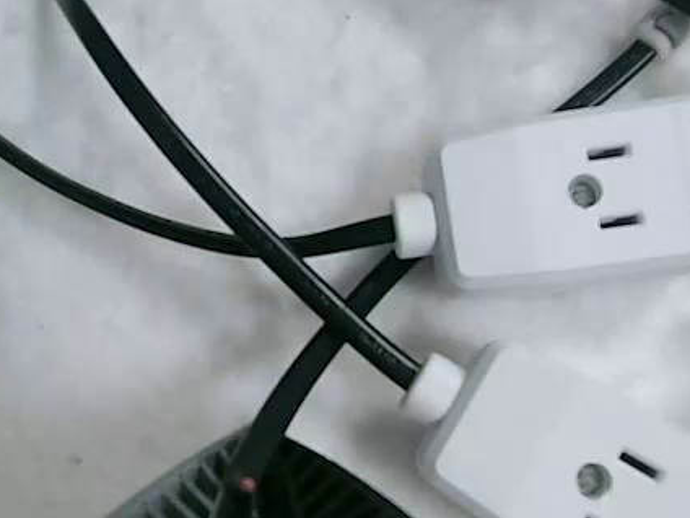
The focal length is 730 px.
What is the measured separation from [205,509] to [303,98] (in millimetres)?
90

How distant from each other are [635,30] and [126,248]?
11.4 centimetres

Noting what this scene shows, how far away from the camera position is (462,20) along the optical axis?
0.160 meters

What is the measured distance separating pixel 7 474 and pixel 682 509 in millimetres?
121

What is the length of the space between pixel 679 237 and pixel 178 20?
0.110m

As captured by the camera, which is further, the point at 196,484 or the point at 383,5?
the point at 383,5

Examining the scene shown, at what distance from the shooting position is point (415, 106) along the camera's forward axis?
156 millimetres

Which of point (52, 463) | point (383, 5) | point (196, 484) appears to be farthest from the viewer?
point (383, 5)

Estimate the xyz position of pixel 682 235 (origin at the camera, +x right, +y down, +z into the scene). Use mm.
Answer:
(56, -4, 127)

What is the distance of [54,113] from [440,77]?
8.3 centimetres

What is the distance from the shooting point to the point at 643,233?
0.127m

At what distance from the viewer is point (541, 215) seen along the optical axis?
128 mm

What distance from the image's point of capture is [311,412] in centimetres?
14.1

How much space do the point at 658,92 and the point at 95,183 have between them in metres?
0.117

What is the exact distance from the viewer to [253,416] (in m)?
0.141

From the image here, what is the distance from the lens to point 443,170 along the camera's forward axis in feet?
0.428

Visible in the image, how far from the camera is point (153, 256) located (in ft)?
0.492

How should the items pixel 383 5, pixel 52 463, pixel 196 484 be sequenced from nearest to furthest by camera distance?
pixel 196 484, pixel 52 463, pixel 383 5

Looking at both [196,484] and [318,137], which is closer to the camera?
[196,484]

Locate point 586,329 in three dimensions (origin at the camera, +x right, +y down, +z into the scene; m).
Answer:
(0.046, 0.014, 0.143)

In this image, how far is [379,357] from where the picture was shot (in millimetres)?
124

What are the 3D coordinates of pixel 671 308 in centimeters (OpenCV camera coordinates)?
(6.2, 1.0, 14.3)

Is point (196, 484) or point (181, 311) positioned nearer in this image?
point (196, 484)
